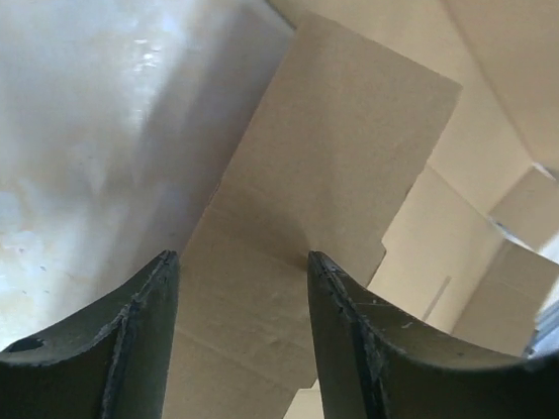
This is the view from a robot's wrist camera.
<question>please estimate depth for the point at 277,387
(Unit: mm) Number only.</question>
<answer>157</answer>
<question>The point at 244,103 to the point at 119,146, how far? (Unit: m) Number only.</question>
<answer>0.055</answer>
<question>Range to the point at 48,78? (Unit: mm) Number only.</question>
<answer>130</answer>
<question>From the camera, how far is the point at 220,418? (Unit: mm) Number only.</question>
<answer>157</answer>
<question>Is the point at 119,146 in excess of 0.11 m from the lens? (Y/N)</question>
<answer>Y</answer>
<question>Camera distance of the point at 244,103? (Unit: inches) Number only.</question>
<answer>7.1</answer>
